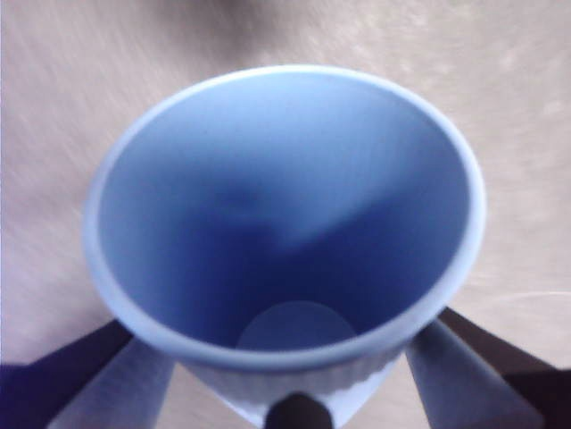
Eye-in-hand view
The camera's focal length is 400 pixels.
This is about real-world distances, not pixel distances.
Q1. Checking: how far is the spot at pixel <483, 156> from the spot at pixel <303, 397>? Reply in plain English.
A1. 290 millimetres or so.

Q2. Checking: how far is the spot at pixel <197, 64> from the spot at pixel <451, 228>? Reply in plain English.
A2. 138 millimetres or so.

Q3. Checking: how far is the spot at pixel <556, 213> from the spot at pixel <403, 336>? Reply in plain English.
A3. 400 millimetres or so.

